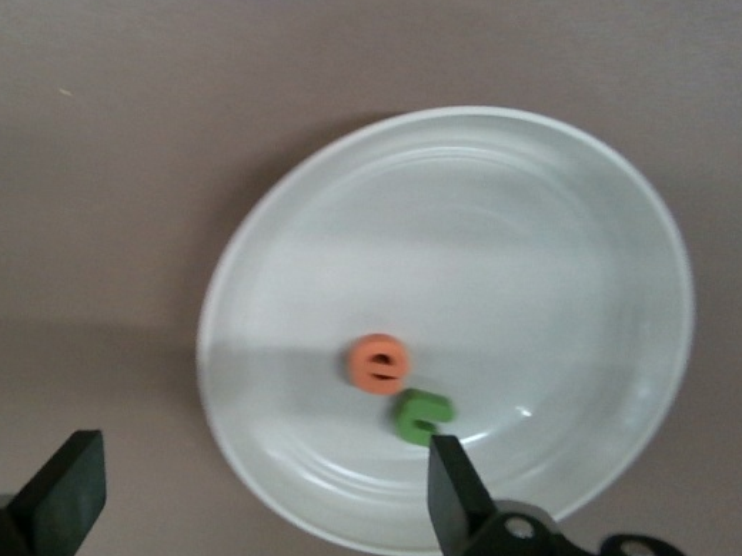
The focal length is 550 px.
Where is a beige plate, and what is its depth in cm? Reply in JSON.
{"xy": [490, 231], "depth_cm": 22.7}
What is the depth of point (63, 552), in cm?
12.4
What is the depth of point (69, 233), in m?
0.222
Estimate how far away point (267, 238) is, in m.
0.210
